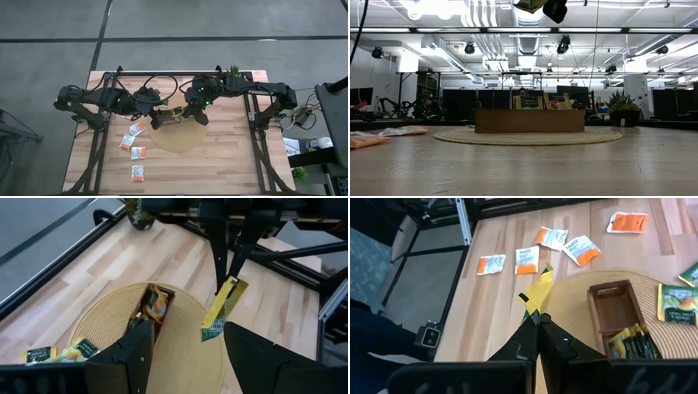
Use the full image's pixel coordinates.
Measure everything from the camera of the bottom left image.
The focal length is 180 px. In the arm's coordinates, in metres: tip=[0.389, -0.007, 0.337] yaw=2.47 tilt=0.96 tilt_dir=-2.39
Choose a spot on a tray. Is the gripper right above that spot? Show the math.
Tray: at (155, 309)
Spot straight below the gripper: (149, 390)
Error right in the picture ~ -0.005 m (as if seen from straight overhead; perspective puts the point's pixel right of the landing spot)
Error up in the picture ~ 0.154 m
Picture right, in the arm's axes = (cos(yaw), sin(yaw)) = (cos(2.47), sin(2.47)) = (-0.783, 0.622)
Picture up, in the arm's axes = (-sin(yaw), cos(yaw)) = (-0.622, -0.783)
Move = error right * picture right + error up * picture up = -0.005 * (-0.783, 0.622) + 0.154 * (-0.622, -0.783) = (-0.092, -0.124) m
Goal = tip + move = (0.389, -0.007) + (-0.092, -0.124) = (0.297, -0.131) m
Distance to move = sqrt((-0.092)**2 + (-0.124)**2) = 0.154 m
Lined up (within 0.02 m)? 0.154 >= 0.02, so no
